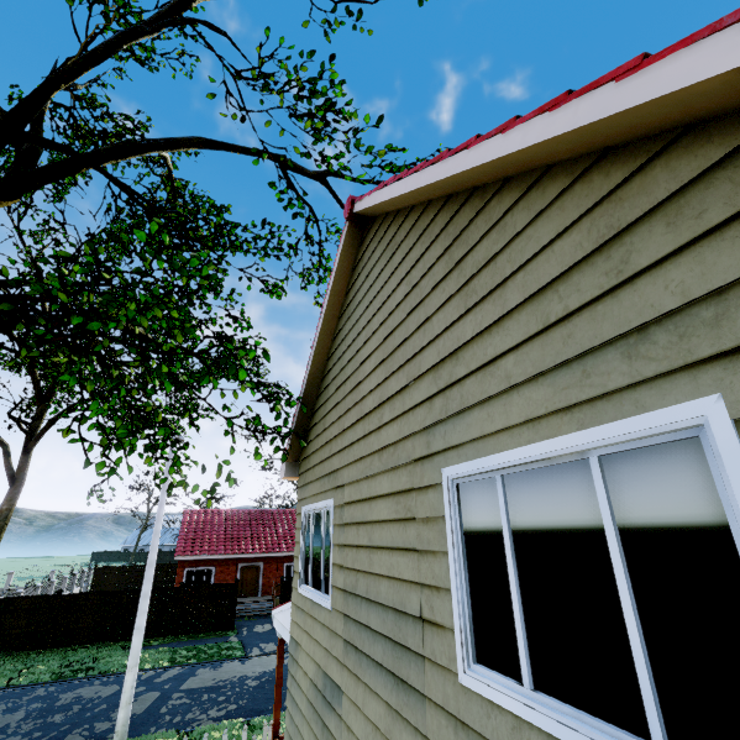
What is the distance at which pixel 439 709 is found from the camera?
9.36 feet

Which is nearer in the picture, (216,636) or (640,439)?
(640,439)

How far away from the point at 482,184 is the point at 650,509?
8.41 ft

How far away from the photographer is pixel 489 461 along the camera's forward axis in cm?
265

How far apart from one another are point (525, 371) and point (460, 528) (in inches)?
50.8

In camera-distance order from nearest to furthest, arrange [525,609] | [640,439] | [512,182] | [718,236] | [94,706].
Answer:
[718,236]
[640,439]
[525,609]
[512,182]
[94,706]

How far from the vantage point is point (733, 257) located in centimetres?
149

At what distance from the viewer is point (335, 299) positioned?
21.4 ft

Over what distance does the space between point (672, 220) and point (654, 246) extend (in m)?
0.12

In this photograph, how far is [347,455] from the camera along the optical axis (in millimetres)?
5425

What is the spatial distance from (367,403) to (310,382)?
2.61 meters

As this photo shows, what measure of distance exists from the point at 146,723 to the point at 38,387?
3292 cm

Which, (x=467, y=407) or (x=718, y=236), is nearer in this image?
(x=718, y=236)

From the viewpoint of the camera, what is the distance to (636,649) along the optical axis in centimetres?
168

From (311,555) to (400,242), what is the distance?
5186 millimetres

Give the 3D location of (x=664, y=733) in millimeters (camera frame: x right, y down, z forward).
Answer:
(1160, 1431, 1559)

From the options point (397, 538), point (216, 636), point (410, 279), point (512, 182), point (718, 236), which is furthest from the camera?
point (216, 636)

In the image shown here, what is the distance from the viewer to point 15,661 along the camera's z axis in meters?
18.1

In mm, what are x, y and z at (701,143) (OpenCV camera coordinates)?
(1401, -957, 1640)

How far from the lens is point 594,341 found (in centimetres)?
201

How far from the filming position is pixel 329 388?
6.76 meters

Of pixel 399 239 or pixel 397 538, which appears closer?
pixel 397 538

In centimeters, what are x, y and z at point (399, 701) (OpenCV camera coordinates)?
(25, 278, 336)
